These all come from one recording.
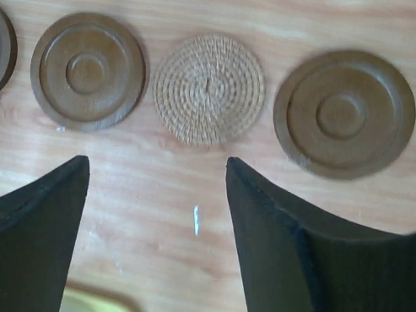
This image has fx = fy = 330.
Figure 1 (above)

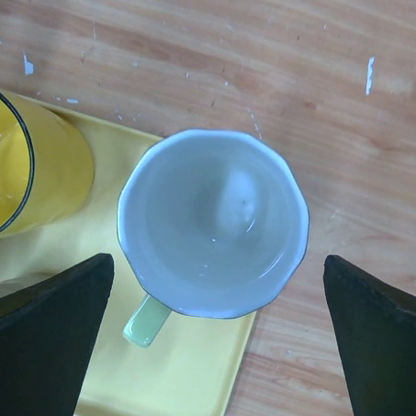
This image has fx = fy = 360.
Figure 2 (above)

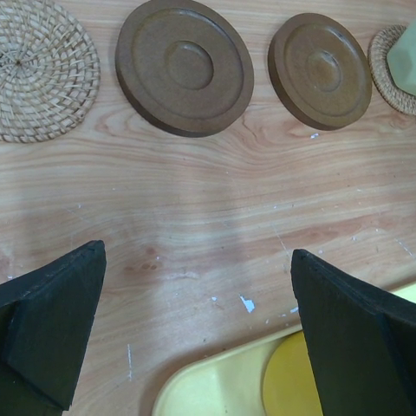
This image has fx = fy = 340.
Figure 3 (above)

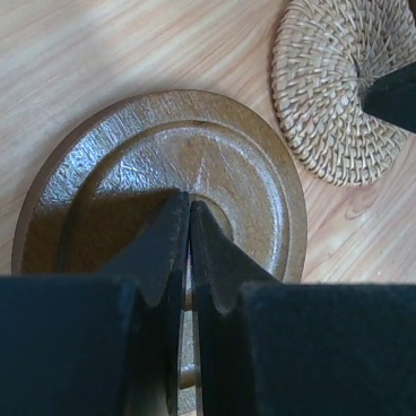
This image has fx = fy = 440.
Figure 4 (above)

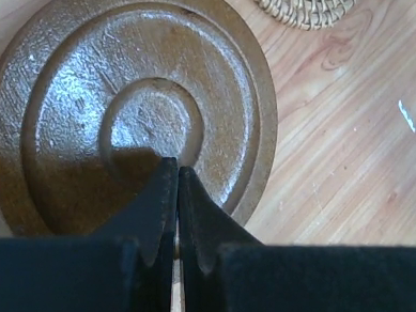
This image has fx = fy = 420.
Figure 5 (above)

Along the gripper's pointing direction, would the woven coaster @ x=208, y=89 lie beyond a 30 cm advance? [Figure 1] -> no
